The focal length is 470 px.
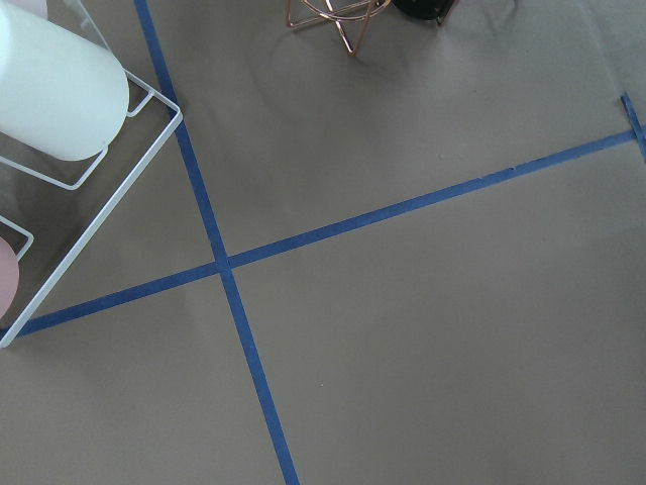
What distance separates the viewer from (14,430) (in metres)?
0.346

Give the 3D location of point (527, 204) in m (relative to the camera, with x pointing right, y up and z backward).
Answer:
(0.182, 0.036, -0.420)

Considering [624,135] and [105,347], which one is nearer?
[105,347]

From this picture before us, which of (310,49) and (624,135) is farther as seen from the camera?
(624,135)

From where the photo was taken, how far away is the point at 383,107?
415 millimetres

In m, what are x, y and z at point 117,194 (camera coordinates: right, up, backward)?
(-0.165, 0.041, -0.377)

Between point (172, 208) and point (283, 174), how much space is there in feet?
0.312

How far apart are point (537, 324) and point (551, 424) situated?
0.084 metres

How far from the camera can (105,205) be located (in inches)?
14.62

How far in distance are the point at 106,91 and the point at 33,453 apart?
0.269 m

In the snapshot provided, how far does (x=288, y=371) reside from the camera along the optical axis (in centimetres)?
37.7

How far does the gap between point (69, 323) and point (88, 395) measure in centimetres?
5.7

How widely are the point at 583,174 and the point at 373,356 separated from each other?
0.256m

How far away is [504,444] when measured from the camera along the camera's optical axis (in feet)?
1.279

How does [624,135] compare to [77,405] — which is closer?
[77,405]

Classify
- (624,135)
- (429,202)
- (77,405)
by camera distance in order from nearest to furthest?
(77,405)
(429,202)
(624,135)

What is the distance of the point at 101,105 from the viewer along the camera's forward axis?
0.277m

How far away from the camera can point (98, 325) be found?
0.363 meters

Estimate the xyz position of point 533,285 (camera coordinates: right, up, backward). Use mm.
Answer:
(184, -35, -411)

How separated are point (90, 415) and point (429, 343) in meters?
0.272

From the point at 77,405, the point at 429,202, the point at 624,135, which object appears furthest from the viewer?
the point at 624,135

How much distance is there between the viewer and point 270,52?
409mm

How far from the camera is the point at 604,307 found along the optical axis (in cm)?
41.6
